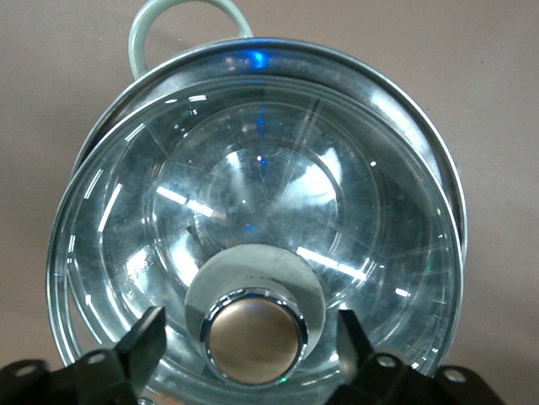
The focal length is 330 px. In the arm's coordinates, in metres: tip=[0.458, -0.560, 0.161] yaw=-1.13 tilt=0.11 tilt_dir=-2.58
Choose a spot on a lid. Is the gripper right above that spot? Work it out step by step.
Lid: pixel (258, 122)
Where the gripper would land: (251, 329)
Error right in the image ~ 0.005 m
Error up in the image ~ 0.106 m
Image right, in the arm's axes = (cos(yaw), sin(yaw)) = (cos(-1.13), sin(-1.13)) = (0.427, -0.904)
Image up, in the arm's axes = (-sin(yaw), cos(yaw)) = (0.904, 0.427)
Move = error right * image right + error up * image up = 0.005 * (0.427, -0.904) + 0.106 * (0.904, 0.427) = (0.098, 0.041) m
Goal = tip + move = (0.458, -0.560) + (0.098, 0.041) = (0.556, -0.519) m
Distance to move = sqrt(0.098**2 + 0.041**2) = 0.106 m
Lined up (within 0.02 m)? 0.106 >= 0.02, so no
